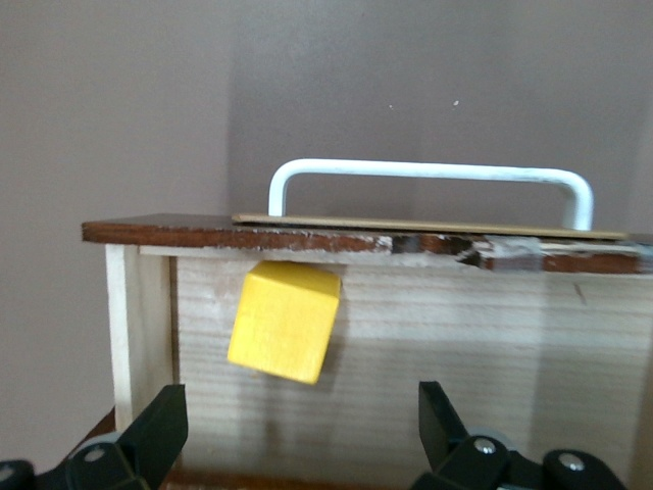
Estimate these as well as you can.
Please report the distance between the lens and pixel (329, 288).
Roughly 20.9 centimetres
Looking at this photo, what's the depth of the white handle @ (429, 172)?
Roughly 19.8 centimetres
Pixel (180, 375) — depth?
Roughly 26.0 centimetres
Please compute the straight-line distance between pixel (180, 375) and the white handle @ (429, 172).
Roughly 20.2 centimetres
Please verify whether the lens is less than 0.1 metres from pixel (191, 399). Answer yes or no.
No
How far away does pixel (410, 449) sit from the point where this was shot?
Roughly 26.5 centimetres
